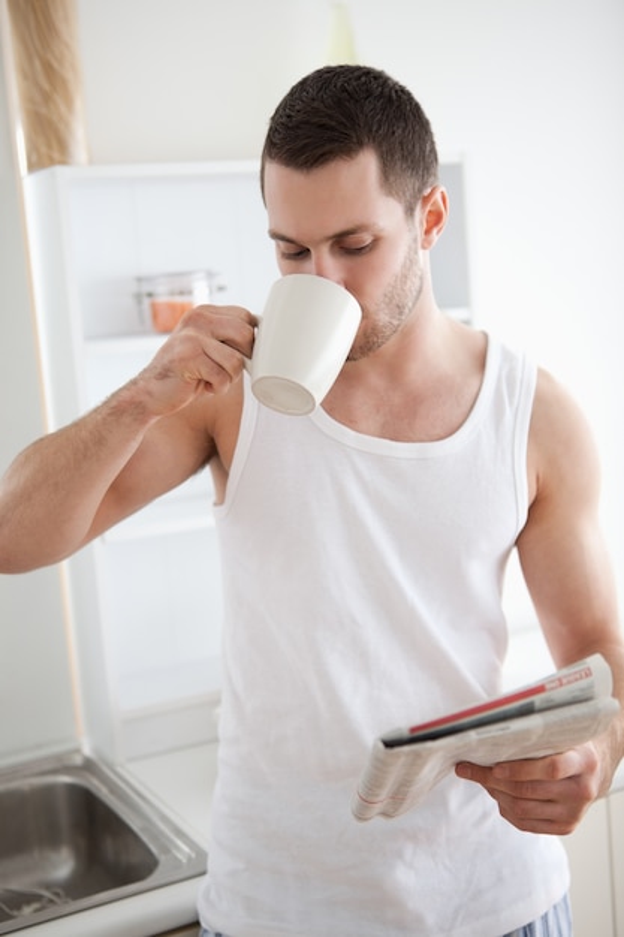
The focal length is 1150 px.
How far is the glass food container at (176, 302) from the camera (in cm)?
204.5
